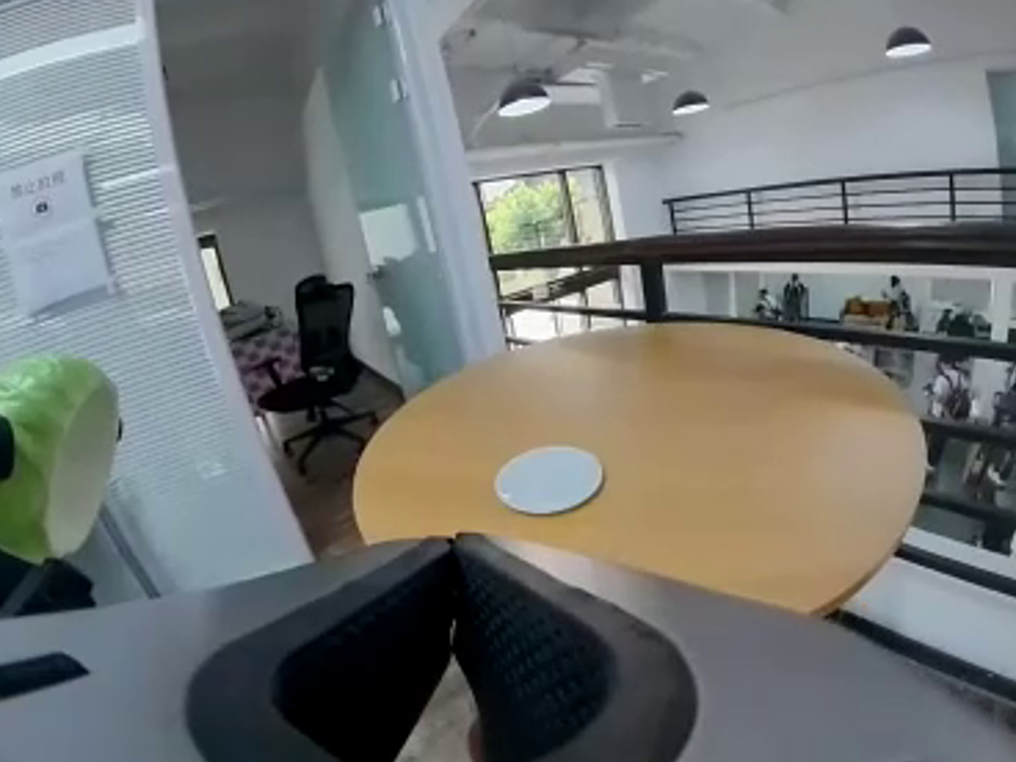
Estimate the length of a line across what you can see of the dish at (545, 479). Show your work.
Real size ≈ 15.5 cm
Opposite edges: (495, 480), (603, 480)
Size in the image = 603 − 495 = 108 px
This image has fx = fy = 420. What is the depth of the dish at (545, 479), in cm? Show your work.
Depth = focal length × real size ÷ size in the image = 420 × 15.5 ÷ 108 = 60.3 cm
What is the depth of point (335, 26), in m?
1.905
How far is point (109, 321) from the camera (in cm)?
109.4
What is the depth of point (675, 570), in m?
0.366
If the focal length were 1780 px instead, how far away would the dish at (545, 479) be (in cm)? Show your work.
Depth = focal length × real size ÷ size in the image = 1780 × 15.5 ÷ 108 = 255.5 cm
